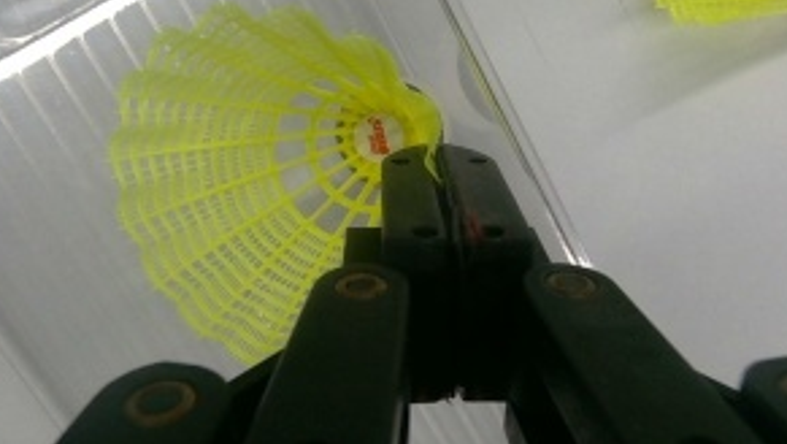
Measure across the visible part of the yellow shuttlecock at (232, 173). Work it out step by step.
Physical span ≈ 8.7 cm
Edge pixels: (150, 277), (341, 36)
Span in the image = √((341 - 150)² + (277 - 36)²) = 308 px
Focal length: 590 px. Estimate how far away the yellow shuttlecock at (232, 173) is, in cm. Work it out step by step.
Depth = focal length × physical span / span in the image = 590 × 8.7 / 308 = 16.7 cm
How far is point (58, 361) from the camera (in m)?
0.180
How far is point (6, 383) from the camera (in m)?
0.179
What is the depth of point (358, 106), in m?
0.166
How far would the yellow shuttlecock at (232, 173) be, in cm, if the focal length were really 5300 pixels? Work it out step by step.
Depth = focal length × physical span / span in the image = 5300 × 8.7 / 308 = 149.7 cm
